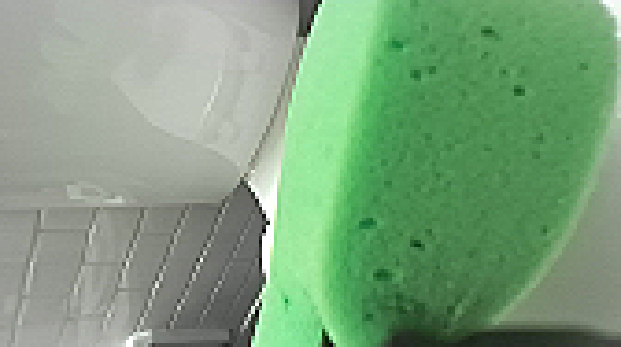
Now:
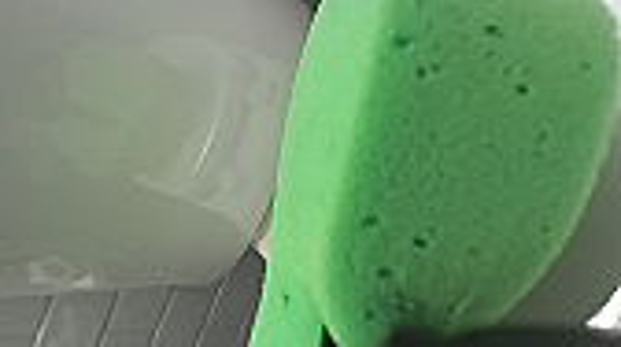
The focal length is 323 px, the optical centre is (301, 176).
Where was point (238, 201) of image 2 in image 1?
[234, 145]
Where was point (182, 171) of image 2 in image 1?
[191, 123]
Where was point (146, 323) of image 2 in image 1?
[168, 225]
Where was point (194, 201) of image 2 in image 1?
[200, 144]
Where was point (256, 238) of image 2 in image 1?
[248, 171]
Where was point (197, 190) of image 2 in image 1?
[203, 136]
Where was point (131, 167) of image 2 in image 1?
[154, 120]
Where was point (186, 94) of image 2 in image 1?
[192, 65]
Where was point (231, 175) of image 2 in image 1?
[228, 126]
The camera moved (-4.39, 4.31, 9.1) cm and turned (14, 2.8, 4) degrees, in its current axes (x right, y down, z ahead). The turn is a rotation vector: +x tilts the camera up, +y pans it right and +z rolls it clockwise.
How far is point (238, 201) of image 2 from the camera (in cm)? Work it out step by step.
Match in image 1: (234, 145)
Lens distortion: small
Corrected for the turn = (234, 145) rotated by (-14, -2.8, -4) degrees = (217, 230)
Disparity in y = 230 - 201 = 29 px
Pixels from centre = 230 - 176 = 54 px
Depth = (focal length × move down - pixels from centre × move ahead) / disparity = (323 × 4.31 - 54 × 9.1) / 29 = (1392.13 - 491.4) / 29 = 900.73 / 29 = 31.1 cm
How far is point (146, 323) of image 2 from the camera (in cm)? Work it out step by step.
Match in image 1: (168, 225)
Lens distortion: small
Corrected for the turn = (168, 225) rotated by (-14, -2.8, -4) degrees = (145, 324)
Disparity in x = 145 - 146 = -1 px, too small to triangulate
Depth by eye ≈ 53.5 cm
